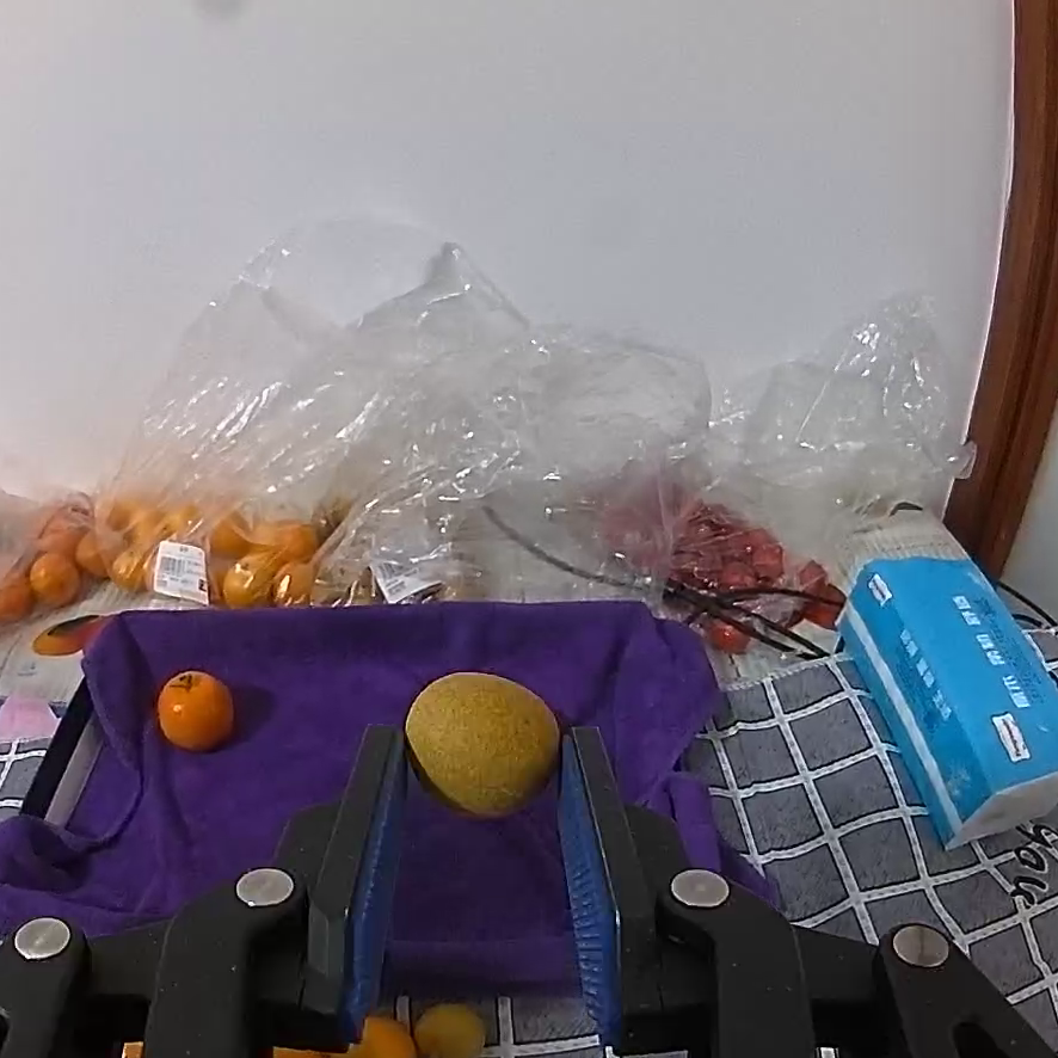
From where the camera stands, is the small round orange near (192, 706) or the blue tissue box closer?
the blue tissue box
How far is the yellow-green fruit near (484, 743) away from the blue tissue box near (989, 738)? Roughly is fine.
29 cm
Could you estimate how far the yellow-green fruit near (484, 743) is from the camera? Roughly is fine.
11 cm
